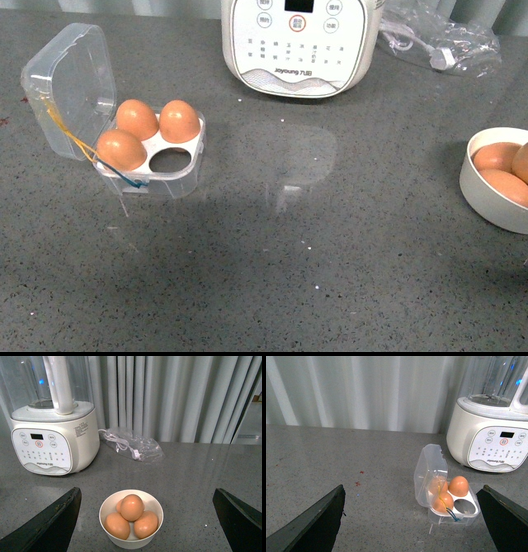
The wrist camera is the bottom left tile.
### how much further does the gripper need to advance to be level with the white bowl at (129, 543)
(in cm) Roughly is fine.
8 cm.

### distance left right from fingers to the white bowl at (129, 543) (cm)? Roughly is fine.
Left by 1 cm.

